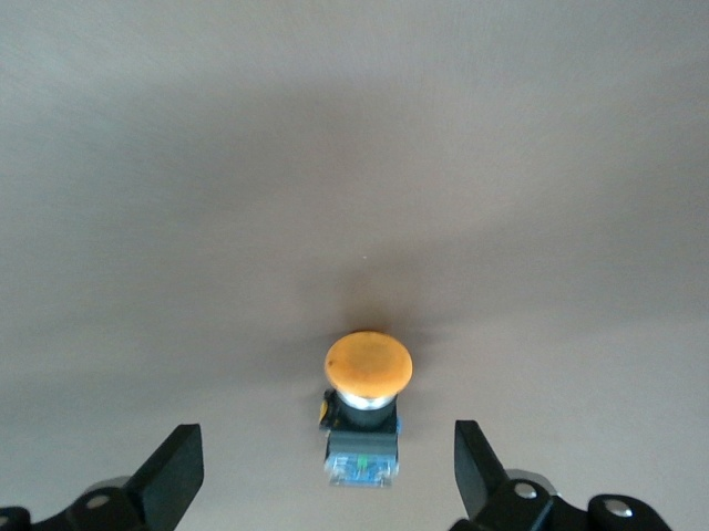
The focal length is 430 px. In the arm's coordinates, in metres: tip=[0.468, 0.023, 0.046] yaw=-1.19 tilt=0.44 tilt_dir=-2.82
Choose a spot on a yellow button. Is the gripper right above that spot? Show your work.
Yellow button: at (368, 364)
Going straight down, the gripper lands at: (335, 383)
Error right in the image ≈ 0.014 m
Error up in the image ≈ 0.004 m
Image right, in the arm's axes = (cos(yaw), sin(yaw)) = (cos(-1.19), sin(-1.19)) = (0.372, -0.928)
Image up, in the arm's axes = (-sin(yaw), cos(yaw)) = (0.928, 0.372)
Move = error right × image right + error up × image up = 0.014 × (0.372, -0.928) + 0.004 × (0.928, 0.372) = (0.009, -0.012) m
New position = tip + move = (0.468, 0.023) + (0.009, -0.012) = (0.477, 0.011) m
Length of the move = √(0.009² + (-0.012)²) = 0.015 m
Lined up (within 0.02 m)? 0.015 < 0.02, so yes
